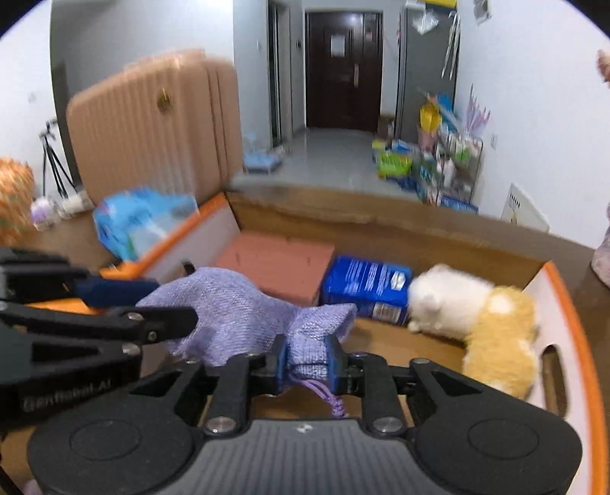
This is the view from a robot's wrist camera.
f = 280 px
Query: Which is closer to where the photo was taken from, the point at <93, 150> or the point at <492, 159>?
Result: the point at <93, 150>
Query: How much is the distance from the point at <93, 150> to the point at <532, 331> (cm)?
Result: 60.5 centimeters
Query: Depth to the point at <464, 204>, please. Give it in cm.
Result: 156.4 centimeters
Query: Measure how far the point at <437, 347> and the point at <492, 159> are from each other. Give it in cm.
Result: 161.7 centimeters
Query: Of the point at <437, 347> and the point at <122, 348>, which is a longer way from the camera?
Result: the point at <437, 347>
